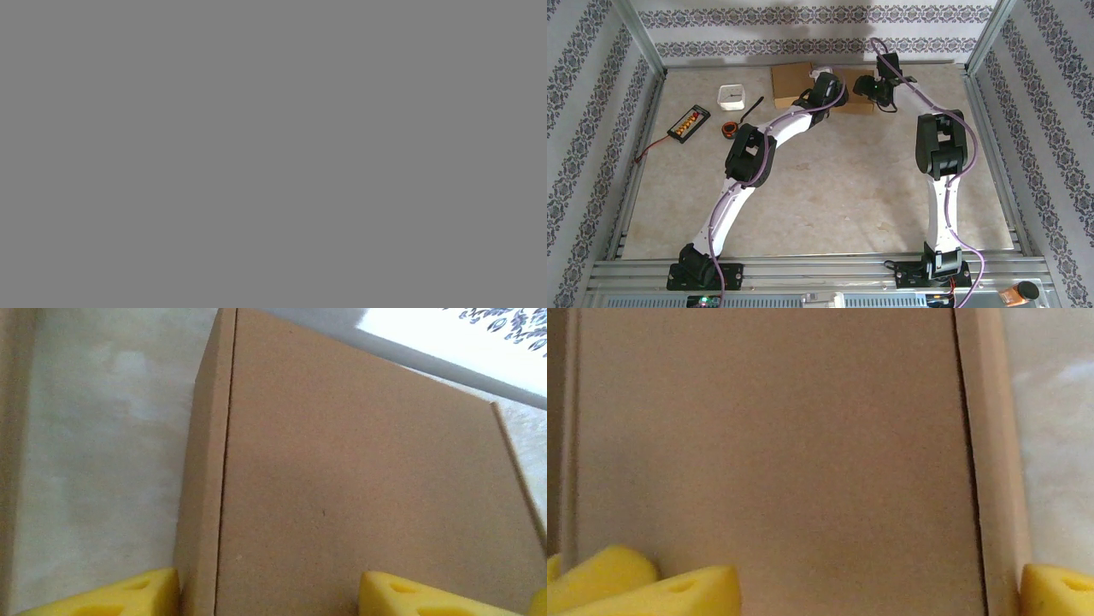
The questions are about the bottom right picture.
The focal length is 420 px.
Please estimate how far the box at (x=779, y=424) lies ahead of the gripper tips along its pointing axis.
0.032 meters
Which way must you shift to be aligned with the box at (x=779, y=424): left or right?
left
